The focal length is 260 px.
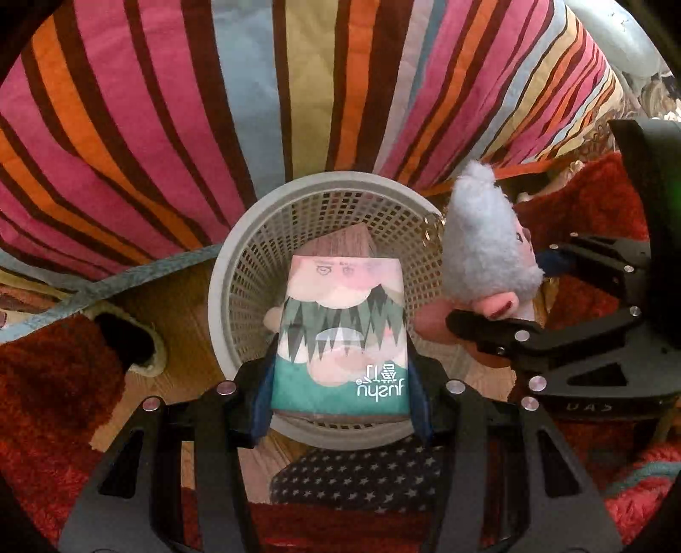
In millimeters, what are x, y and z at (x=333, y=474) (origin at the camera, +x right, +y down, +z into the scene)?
(-6, 198, 205)

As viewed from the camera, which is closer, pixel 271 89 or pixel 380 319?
pixel 380 319

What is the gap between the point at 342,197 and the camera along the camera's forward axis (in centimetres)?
24.0

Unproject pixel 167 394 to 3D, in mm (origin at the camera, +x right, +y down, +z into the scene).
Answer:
(-294, 203, 339)

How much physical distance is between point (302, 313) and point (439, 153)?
0.842 feet

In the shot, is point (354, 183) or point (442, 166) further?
point (442, 166)

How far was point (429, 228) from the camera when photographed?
252 millimetres

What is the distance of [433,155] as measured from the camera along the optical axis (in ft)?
0.854

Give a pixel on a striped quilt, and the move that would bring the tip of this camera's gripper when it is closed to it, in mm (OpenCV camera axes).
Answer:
(170, 128), offset (-97, -121, -22)

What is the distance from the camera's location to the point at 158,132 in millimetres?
107

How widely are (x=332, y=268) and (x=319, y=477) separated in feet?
0.763

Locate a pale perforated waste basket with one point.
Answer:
[221,272]

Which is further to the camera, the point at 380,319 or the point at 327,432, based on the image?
the point at 327,432

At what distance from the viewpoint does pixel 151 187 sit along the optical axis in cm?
13.9

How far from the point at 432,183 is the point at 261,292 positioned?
0.264 metres

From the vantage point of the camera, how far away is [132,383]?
1.075 ft

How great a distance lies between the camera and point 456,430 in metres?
0.055

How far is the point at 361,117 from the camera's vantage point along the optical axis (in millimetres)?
168

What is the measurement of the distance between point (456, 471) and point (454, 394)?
0.028m

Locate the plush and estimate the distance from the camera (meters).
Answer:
[485, 247], 0.099 meters

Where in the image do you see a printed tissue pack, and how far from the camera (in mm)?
(341, 323), 96 mm
